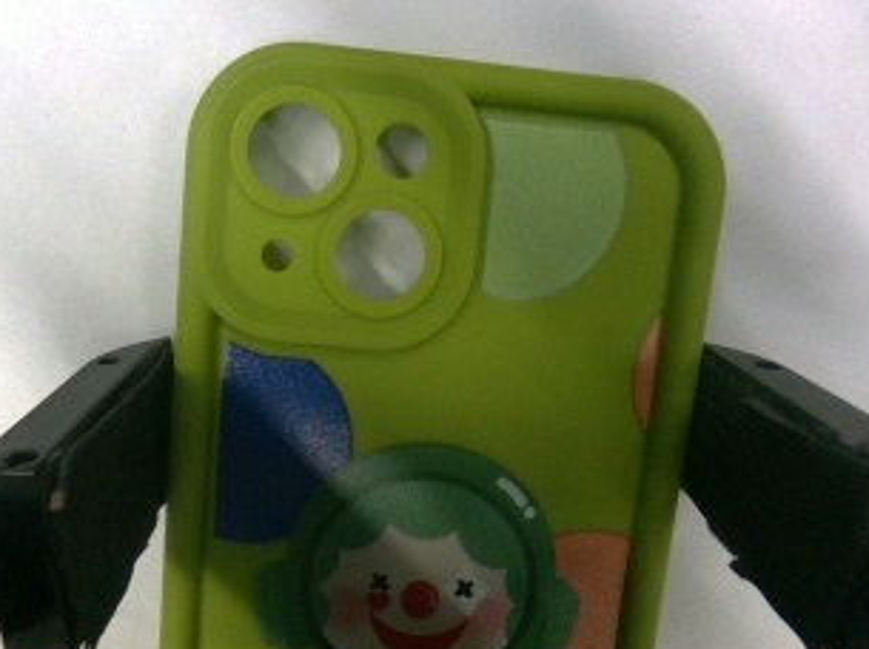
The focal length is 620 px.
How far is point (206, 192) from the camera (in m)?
0.08
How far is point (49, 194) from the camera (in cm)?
9.6
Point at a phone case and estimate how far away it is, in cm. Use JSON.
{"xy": [451, 234], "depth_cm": 8.6}
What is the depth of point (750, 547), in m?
0.07
